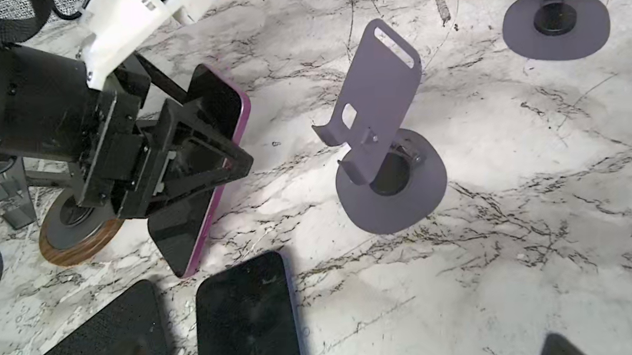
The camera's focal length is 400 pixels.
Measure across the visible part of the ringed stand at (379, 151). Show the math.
True size ≈ 12.5 cm
Edges: (356, 50), (398, 231)
Size in pixels = √((398 − 356)² + (231 − 50)²) = 186 px
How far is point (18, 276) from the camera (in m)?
0.37
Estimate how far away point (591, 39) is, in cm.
33.2
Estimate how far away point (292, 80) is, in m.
0.42
